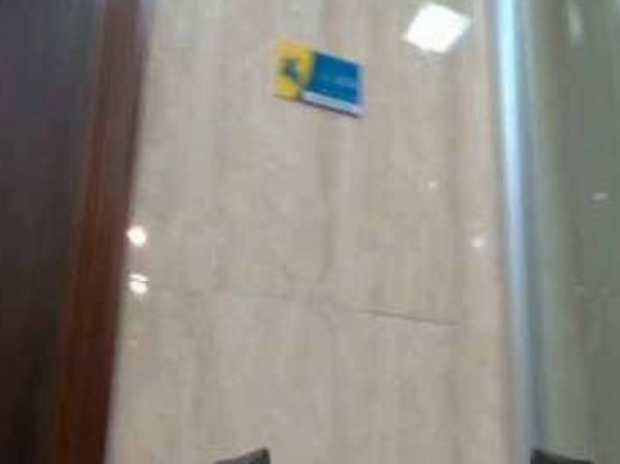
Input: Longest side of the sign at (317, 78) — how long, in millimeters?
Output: about 116 millimeters
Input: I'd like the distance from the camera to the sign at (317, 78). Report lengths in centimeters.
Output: about 74.2 centimeters
